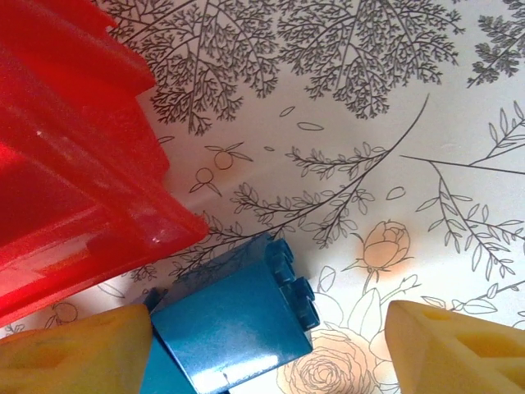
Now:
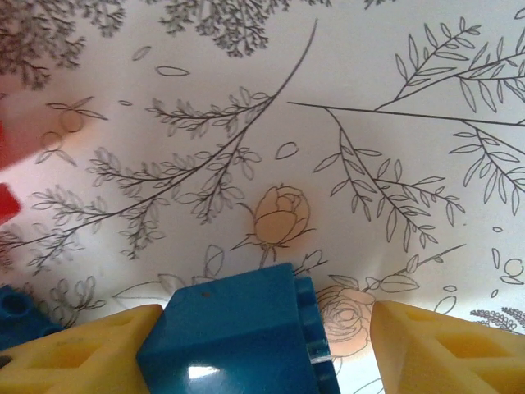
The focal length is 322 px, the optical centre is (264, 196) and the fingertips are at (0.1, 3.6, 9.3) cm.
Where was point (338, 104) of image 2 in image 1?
[440, 159]
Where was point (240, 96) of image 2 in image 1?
[363, 149]
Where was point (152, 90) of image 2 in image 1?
[292, 140]
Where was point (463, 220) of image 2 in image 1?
out of view
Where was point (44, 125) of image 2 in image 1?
[201, 163]
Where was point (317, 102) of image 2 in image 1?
[423, 156]
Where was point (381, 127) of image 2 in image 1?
[473, 179]
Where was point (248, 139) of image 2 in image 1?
[366, 182]
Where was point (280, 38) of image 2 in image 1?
[398, 106]
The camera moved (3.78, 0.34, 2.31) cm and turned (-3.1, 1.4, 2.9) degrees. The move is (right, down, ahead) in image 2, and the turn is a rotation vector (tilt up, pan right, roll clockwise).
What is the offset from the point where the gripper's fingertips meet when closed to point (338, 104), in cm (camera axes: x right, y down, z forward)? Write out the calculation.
Same point in image 1: (440, 159)
Lens distortion: small
With the camera's turn undone = (440, 159) rotated by (3.1, -1.4, -2.9) degrees = (429, 133)
Shift in x = 429 - 338 = 91 px
Pixels from centre = 429 - 264 = 165 px
Depth = (focal length * move right - pixels from centre * move ahead) / shift = (322 * 3.78 - 165 * 2.31) / 91 = (1217.16 - 381.15) / 91 = 836.01 / 91 = 9.2 cm
Right of the camera = (x - centre x) * depth / focal length = (338 - 264) * 9.2 / 322 = 2.1 cm
Down from the camera = (y - centre y) * depth / focal length = (104 - 196) * 9.2 / 322 = -2.6 cm
Offset = (right, down, depth) - fingertips = (2.1, -2.6, 9.2) - (0.1, 3.6, 9.3) = (2.0, -6.2, -0.1) cm
Between the fingers? no
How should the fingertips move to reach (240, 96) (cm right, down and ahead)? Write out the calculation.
Same point in image 1: (363, 149)
Lens distortion: small
With the camera's turn undone = (363, 149) rotated by (3.1, -1.4, -2.9) degrees = (352, 127)
Shift in x = 352 - 240 = 112 px
Pixels from centre = 352 - 264 = 88 px
Depth = (focal length * move right - pixels from centre * move ahead) / shift = (322 * 3.78 - 88 * 2.31) / 112 = (1217.16 - 203.28) / 112 = 1013.88 / 112 = 9.1 cm
Right of the camera = (x - centre x) * depth / focal length = (240 - 264) * 9.1 / 322 = -0.7 cm
Down from the camera = (y - centre y) * depth / focal length = (96 - 196) * 9.1 / 322 = -2.8 cm
Offset = (right, down, depth) - fingertips = (-0.7, -2.8, 9.1) - (0.1, 3.6, 9.3) = (-0.8, -6.4, -0.2) cm
Between the fingers? no
